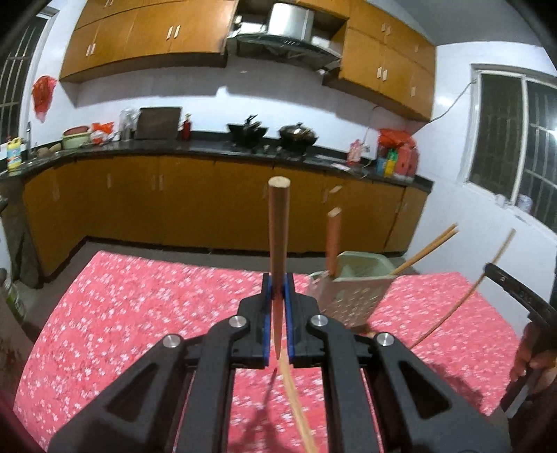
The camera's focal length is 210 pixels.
> Measure how much further back point x=221, y=272 is relative to the perforated utensil holder seen at x=352, y=296.
15.6 centimetres farther.
> Which is farther out, the red floral tablecloth seen at x=139, y=299 or point x=237, y=405?
I think the red floral tablecloth seen at x=139, y=299.
> How far off is the black counter seen at x=208, y=148 from whoever took this picture?
I'd say 132.6 centimetres.
> Could you estimate how far the reddish-brown wooden chopstick seen at x=278, y=237 is from the camera?
8.7 centimetres, roughly.
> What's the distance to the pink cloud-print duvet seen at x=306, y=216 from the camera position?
I can't answer that: there isn't a pink cloud-print duvet in the photo.
